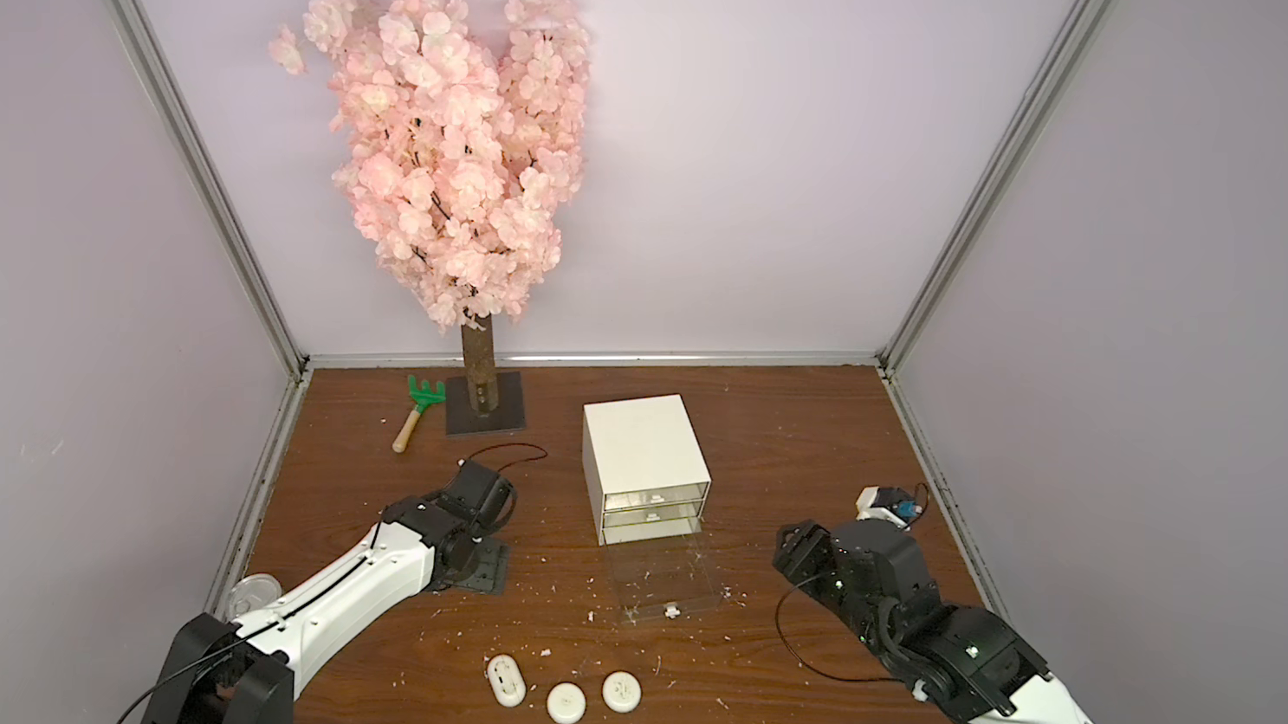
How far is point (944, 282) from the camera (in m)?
1.080
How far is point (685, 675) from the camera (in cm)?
85.3
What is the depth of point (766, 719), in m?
0.818
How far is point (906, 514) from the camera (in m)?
0.642
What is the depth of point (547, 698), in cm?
82.1
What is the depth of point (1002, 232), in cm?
96.9
